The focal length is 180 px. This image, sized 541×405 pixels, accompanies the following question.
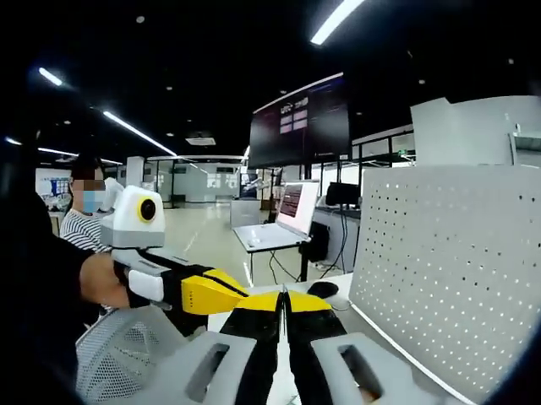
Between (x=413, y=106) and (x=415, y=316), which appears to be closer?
(x=415, y=316)

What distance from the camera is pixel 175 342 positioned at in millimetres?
192

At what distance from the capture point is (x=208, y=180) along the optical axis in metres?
5.17

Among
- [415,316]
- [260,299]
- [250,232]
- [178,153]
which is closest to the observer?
[260,299]

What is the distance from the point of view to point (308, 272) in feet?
7.42

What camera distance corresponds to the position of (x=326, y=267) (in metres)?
2.44

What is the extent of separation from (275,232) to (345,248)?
1892 millimetres

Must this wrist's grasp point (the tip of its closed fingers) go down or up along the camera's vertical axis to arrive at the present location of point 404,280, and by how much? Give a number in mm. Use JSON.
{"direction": "down", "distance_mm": 88}

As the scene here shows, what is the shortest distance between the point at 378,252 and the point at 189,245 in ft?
10.93

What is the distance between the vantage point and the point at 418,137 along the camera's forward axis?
2074mm

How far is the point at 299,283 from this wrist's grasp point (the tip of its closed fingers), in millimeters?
485

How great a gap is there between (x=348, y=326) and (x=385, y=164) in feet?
13.85

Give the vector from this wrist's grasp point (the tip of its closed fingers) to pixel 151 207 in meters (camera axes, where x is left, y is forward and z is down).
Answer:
(0.145, 0.023, -0.054)

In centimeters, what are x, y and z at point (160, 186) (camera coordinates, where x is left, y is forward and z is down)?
(407.0, 501.9, -68.0)

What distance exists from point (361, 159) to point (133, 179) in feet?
23.34

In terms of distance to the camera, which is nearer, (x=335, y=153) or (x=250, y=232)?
(x=335, y=153)

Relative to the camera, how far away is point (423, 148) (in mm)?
2003

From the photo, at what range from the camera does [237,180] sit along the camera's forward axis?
203.78 inches

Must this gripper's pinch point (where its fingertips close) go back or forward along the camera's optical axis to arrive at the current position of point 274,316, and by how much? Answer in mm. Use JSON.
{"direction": "back", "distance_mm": 57}

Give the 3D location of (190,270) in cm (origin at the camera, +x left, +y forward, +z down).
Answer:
(8.0, 13.8, 5.7)

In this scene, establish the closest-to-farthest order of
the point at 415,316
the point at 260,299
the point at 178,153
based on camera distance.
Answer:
1. the point at 260,299
2. the point at 415,316
3. the point at 178,153

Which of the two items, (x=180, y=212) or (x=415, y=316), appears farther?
(x=180, y=212)

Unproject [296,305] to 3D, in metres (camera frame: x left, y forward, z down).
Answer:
(-0.008, 0.082, 0.051)

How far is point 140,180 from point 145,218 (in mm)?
6603

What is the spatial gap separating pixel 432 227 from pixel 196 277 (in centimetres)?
33.3

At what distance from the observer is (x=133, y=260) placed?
4.24 inches

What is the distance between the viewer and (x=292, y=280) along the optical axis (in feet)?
6.87
